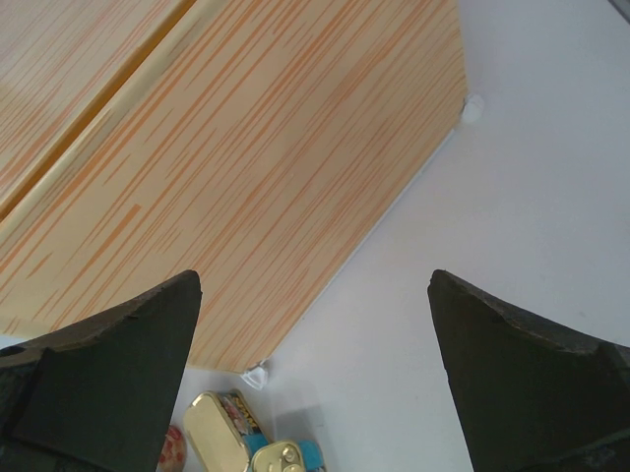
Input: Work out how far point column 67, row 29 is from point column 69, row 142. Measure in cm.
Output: 10.9 cm or so.
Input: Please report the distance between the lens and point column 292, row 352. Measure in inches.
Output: Depth: 17.3 in.
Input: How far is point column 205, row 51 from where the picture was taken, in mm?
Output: Depth: 213 mm.
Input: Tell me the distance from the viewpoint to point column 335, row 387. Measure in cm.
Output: It's roughly 40.7 cm from the lens.
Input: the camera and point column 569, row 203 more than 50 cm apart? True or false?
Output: false
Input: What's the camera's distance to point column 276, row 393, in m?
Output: Around 0.431 m.
